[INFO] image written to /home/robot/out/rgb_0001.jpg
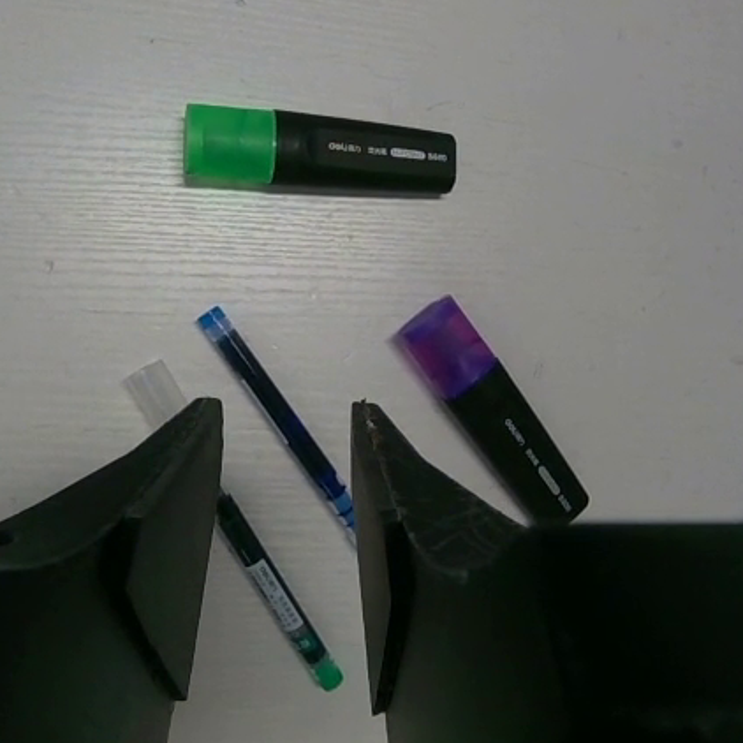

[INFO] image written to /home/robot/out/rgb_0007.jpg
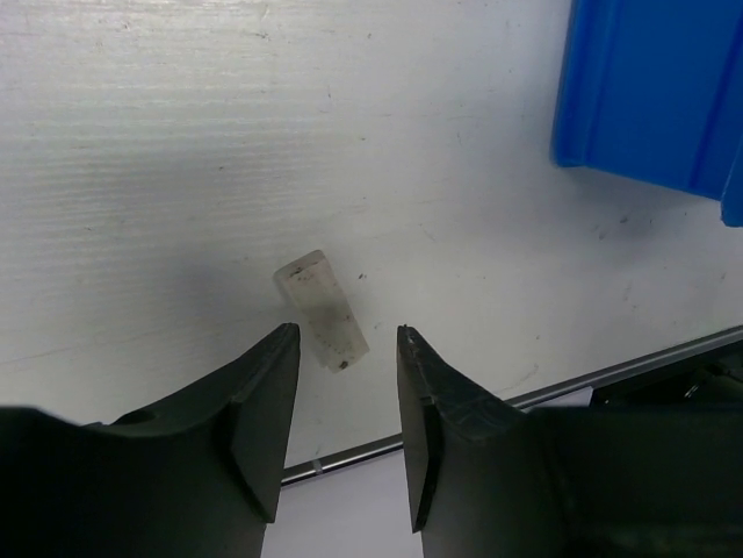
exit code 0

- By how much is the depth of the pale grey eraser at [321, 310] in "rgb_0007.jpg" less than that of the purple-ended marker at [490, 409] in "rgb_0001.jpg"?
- 7.8 cm
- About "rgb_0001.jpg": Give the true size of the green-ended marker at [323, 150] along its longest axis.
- 10.4 cm
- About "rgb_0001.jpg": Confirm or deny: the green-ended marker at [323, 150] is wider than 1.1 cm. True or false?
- true
